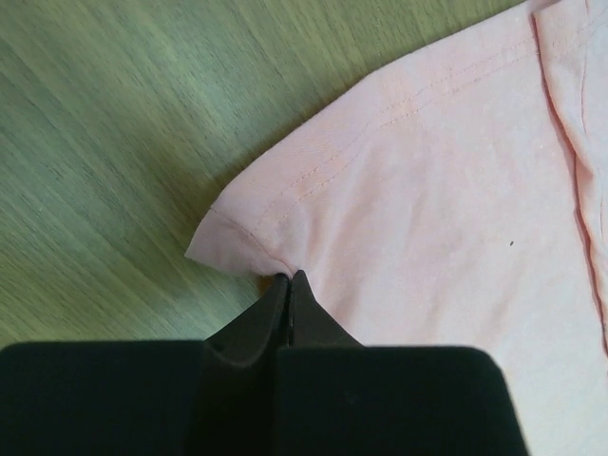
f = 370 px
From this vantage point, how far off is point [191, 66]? about 139mm
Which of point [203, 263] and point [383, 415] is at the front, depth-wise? point [383, 415]
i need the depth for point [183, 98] about 141mm
